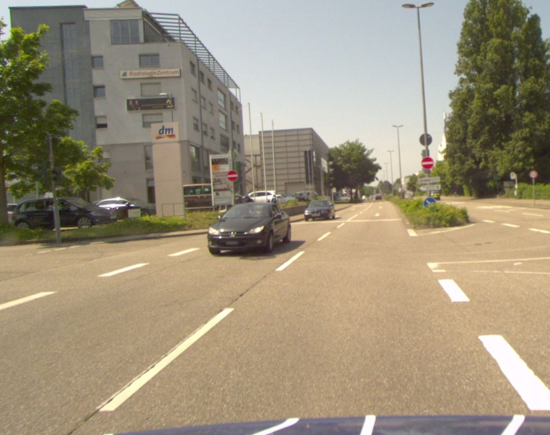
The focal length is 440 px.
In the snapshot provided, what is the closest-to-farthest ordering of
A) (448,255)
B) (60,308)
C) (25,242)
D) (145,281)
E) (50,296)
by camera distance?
(60,308) → (50,296) → (145,281) → (448,255) → (25,242)

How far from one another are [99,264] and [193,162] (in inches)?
1316

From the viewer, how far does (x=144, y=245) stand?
17789 millimetres

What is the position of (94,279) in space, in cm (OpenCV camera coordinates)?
(-360, 128, 1037)

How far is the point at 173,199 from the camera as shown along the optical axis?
24183 millimetres

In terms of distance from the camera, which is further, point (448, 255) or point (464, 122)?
point (464, 122)

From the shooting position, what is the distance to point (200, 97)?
161 feet

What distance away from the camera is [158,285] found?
30.3ft

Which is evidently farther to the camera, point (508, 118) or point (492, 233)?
point (508, 118)

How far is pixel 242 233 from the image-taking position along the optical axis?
1174 cm

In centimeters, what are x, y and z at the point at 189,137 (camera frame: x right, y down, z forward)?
(-765, -774, 4487)

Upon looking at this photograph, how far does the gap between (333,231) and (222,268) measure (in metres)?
9.40

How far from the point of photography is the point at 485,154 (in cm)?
5343

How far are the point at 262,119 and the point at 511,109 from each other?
36.0 m

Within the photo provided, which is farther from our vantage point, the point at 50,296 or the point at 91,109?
the point at 91,109

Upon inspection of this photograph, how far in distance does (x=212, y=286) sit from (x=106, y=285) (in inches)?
89.8

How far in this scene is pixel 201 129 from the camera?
49.1 metres

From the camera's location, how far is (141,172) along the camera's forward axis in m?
45.6

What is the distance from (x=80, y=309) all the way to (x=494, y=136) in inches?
2222

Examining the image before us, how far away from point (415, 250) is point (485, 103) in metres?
49.8

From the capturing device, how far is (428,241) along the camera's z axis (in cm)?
1401

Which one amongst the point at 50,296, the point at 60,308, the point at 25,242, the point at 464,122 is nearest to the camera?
the point at 60,308

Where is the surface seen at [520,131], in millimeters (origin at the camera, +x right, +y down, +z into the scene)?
(31033, -10754, 49712)
